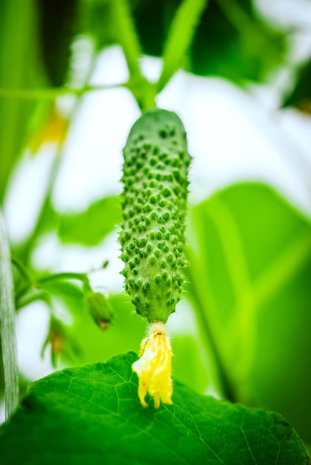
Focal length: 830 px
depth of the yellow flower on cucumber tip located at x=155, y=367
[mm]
about 275mm
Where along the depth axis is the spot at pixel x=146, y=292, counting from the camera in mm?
about 274mm
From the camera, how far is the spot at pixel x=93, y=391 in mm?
about 296mm
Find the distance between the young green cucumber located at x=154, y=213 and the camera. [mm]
about 291mm
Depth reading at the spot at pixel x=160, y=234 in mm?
about 286mm
